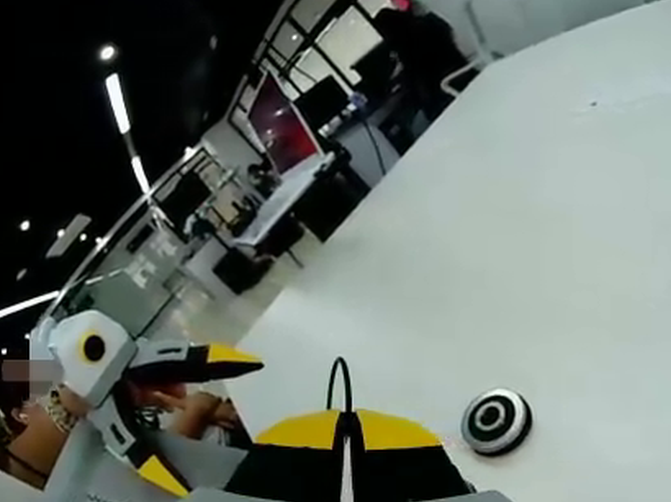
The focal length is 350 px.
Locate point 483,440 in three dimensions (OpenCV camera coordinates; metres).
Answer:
(0.083, 0.109, 0.163)

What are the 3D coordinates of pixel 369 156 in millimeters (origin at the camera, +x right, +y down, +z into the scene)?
(204, -580, 2057)

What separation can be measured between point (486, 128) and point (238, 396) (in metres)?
0.60

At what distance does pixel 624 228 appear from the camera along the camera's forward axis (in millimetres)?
203

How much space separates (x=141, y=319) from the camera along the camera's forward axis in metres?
4.42

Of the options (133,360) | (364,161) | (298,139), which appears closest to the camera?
(133,360)

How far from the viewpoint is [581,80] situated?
416 mm

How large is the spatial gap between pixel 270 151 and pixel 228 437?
30.39 inches

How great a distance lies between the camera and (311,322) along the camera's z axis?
1.526ft

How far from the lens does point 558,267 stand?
23.5 centimetres

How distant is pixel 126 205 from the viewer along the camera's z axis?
469.2 cm

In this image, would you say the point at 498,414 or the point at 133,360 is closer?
the point at 498,414

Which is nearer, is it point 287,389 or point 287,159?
point 287,389

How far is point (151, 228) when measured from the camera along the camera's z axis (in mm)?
4720

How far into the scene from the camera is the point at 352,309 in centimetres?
41.7

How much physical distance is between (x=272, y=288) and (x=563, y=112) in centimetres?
275.2

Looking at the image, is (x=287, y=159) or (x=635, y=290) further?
(x=287, y=159)

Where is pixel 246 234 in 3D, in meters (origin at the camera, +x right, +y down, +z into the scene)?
(-0.210, -0.037, 0.797)

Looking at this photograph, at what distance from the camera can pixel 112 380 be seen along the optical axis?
0.24m

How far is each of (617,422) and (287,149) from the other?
2.737ft

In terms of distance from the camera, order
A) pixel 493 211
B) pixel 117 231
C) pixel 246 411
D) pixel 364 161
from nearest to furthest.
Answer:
pixel 493 211 < pixel 246 411 < pixel 364 161 < pixel 117 231

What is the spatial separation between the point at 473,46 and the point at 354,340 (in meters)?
2.19

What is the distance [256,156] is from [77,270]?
332.3 cm
